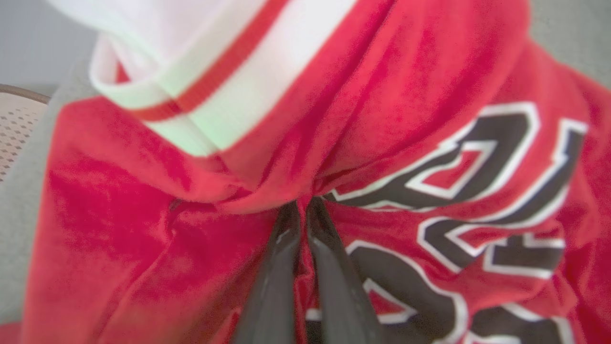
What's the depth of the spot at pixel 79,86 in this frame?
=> around 13.1 centimeters
